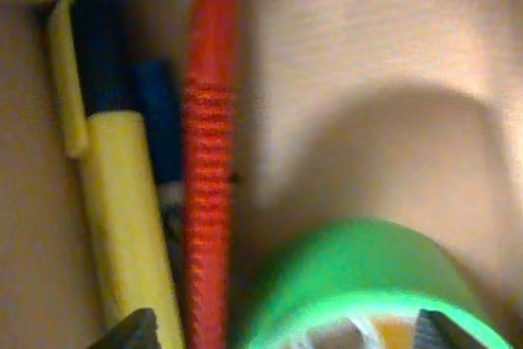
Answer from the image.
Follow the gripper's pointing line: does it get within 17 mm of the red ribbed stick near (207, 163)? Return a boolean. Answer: false
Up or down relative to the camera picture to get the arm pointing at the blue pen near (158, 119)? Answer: up
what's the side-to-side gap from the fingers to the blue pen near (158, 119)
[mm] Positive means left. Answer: 40
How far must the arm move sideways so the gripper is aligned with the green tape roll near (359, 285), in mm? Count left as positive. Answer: -19
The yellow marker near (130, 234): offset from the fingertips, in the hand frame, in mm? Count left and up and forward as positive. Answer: [43, 1, 33]
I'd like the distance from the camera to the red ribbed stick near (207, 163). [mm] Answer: 129
